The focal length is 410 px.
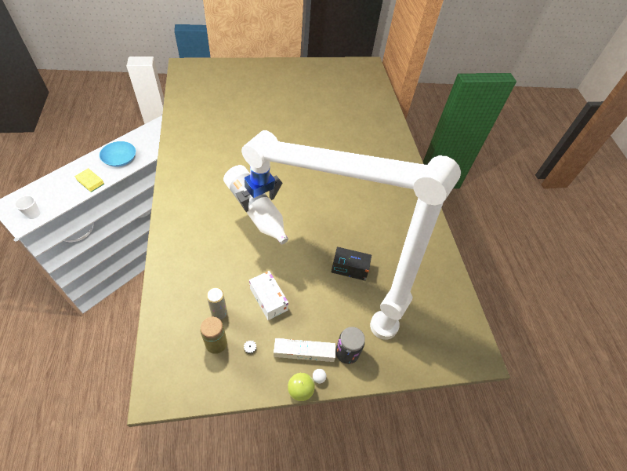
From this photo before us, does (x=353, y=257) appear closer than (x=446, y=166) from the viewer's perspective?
No

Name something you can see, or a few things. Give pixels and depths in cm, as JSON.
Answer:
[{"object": "box", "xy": [351, 264], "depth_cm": 147.6}, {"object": "jar", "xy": [213, 335], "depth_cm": 121.6}, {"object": "can", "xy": [216, 303], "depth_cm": 129.2}]

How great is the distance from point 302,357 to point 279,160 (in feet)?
2.07

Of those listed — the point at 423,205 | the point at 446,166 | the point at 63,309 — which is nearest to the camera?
the point at 446,166

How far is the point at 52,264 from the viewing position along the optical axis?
1.92 metres

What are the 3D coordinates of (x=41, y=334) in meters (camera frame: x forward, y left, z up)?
(2.155, 1.411, -0.515)

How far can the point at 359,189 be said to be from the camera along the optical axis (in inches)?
70.51

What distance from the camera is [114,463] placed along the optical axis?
6.048ft

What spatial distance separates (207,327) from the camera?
1.23 m

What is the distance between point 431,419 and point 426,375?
34.78 inches

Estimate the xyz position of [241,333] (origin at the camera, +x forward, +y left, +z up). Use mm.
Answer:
(1371, 240, -323)

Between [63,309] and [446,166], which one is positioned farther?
[63,309]

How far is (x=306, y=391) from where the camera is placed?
3.976ft

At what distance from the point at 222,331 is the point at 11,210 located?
3.891 ft

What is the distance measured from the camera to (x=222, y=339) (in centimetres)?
126.4

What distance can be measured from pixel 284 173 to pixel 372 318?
762 millimetres

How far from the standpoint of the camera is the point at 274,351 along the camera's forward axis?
1.30 m

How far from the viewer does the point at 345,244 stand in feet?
5.30
